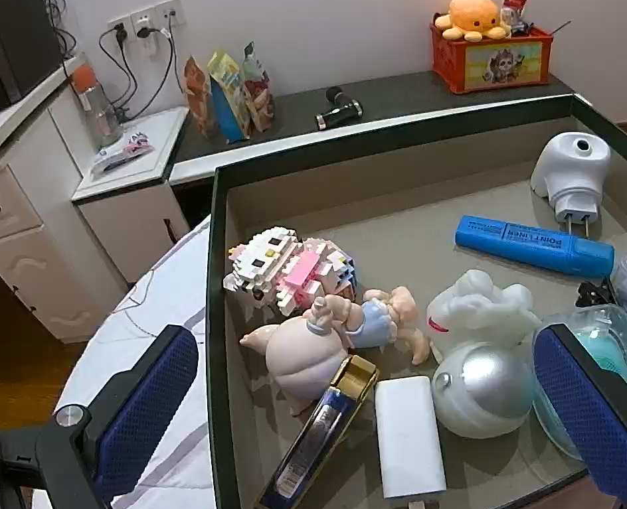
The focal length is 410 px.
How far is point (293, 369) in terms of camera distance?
17.6 centimetres

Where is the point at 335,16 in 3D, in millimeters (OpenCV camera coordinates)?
(51, -697, 1062)

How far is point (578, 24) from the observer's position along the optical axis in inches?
42.01

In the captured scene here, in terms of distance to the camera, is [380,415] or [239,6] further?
[239,6]

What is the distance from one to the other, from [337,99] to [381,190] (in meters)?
0.855

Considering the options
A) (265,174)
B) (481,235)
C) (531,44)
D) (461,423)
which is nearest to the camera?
(461,423)

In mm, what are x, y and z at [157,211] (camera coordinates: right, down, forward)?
(-417, -106, 1034)

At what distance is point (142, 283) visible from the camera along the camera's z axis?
0.287 metres

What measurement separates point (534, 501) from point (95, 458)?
5.05 inches

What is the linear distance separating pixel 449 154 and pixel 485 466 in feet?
0.692

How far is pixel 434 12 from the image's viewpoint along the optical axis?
1058 mm

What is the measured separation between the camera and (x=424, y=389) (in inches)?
6.00

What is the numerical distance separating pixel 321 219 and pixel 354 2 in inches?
40.64

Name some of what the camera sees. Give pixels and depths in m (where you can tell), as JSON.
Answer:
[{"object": "blue marker", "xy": [535, 241], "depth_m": 0.219}, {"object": "white charger", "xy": [409, 436], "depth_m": 0.141}, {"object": "doll", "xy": [332, 338], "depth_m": 0.180}, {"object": "clear dome", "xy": [611, 350]}, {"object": "dark-rimmed tray", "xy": [217, 370], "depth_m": 0.168}, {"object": "block toy", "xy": [285, 261], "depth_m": 0.205}]

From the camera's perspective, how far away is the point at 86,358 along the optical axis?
246 millimetres

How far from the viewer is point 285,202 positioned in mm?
286

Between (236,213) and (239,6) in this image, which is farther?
(239,6)

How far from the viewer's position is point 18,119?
764 millimetres
